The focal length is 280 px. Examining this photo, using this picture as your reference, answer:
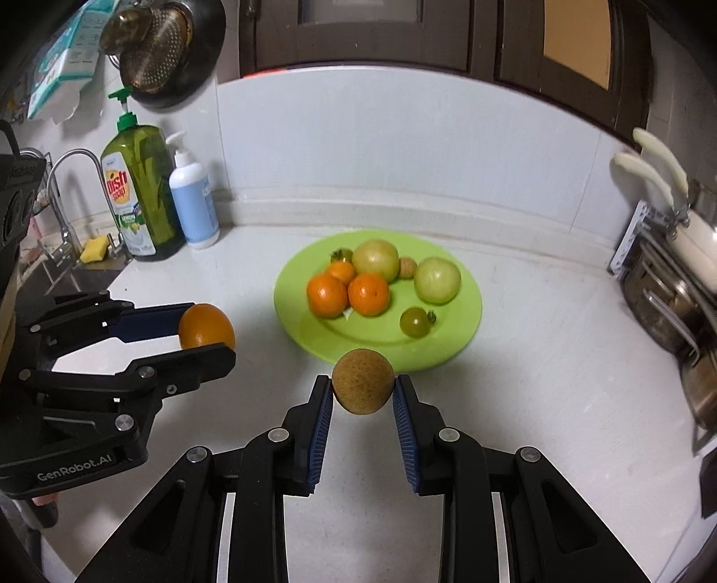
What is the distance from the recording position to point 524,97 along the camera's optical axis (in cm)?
24.4

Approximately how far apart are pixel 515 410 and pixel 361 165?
1.178 feet

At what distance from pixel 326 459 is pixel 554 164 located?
0.472 m

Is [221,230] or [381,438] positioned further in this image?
[221,230]

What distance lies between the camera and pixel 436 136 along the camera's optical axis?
0.315 meters

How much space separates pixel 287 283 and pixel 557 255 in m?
0.441

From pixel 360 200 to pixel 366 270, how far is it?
159mm

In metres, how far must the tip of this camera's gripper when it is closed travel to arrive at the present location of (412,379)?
0.114

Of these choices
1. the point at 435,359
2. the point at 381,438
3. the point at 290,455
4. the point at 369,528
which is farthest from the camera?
the point at 435,359

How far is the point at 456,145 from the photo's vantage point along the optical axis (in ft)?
1.045

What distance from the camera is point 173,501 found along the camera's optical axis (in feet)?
0.154

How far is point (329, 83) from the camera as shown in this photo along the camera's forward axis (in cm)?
27.4

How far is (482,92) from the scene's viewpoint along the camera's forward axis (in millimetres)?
255

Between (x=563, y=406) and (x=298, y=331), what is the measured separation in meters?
0.268

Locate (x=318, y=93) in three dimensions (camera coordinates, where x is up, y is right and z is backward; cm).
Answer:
(28.9, -5.8, -28.5)

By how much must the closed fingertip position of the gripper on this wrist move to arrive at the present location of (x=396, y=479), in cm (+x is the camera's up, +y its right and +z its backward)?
(-8.6, 2.4, -4.1)

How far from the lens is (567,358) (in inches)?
9.66

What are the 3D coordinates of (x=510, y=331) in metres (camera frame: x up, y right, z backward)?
(-0.025, 0.164, -0.275)

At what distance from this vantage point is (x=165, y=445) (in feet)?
0.552

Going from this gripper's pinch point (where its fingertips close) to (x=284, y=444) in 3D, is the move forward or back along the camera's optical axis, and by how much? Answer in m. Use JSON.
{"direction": "back", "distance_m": 0.056}

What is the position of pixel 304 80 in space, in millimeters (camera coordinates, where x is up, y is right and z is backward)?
(306, -78, -271)

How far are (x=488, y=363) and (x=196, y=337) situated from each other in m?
0.244

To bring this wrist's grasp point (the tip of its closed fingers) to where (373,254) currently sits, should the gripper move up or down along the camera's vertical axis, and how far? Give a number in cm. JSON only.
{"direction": "up", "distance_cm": 9.3}

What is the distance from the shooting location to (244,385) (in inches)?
8.69

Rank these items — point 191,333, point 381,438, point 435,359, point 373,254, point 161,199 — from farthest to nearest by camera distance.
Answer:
point 161,199, point 373,254, point 435,359, point 381,438, point 191,333

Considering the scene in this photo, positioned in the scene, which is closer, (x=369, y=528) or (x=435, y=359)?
(x=369, y=528)

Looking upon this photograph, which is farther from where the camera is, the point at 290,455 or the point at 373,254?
the point at 373,254
